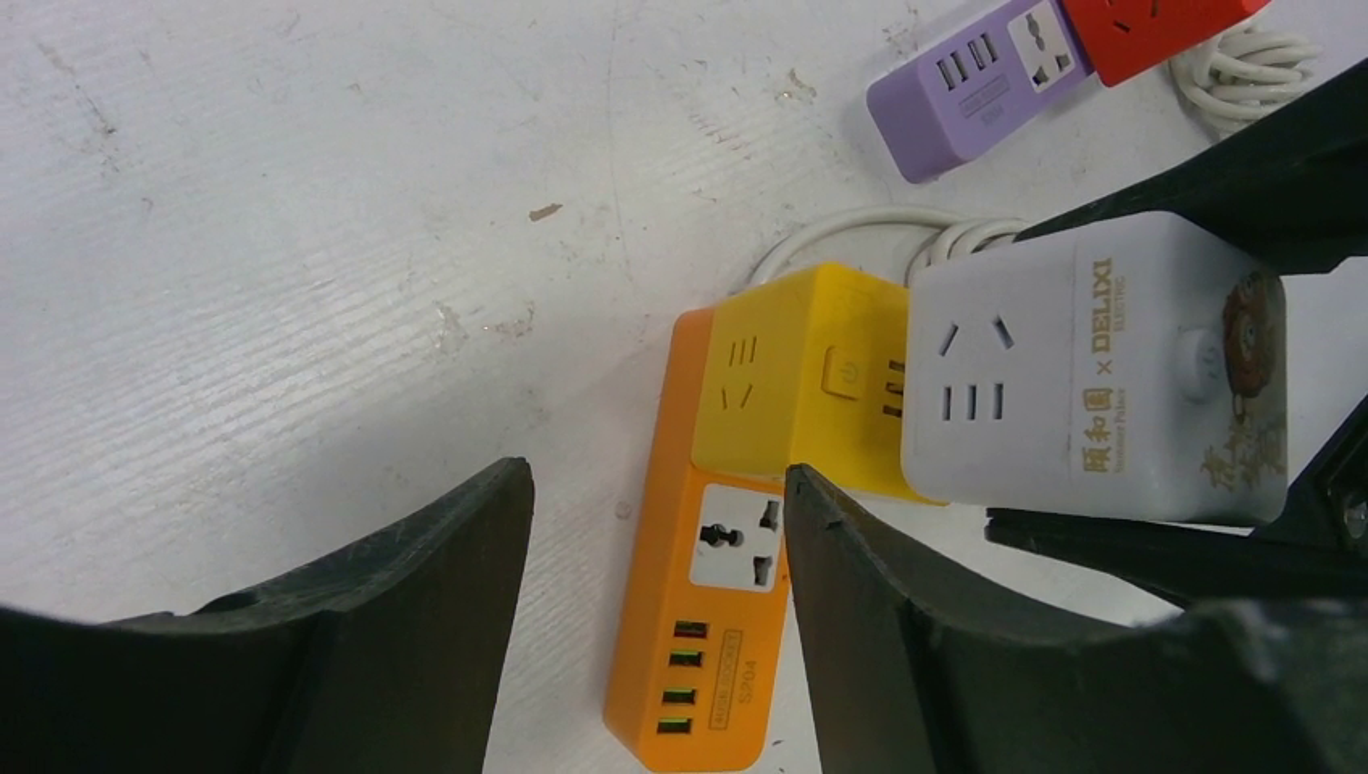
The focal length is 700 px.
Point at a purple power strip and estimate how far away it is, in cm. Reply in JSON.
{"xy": [976, 87], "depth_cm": 29.4}
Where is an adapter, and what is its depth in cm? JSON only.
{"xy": [1099, 334], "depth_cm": 12.5}
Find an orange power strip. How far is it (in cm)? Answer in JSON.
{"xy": [700, 629], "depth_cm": 23.2}
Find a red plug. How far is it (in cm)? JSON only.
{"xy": [1138, 33], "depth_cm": 30.0}
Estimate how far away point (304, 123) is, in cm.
21.3
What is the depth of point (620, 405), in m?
0.254
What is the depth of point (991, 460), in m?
0.141
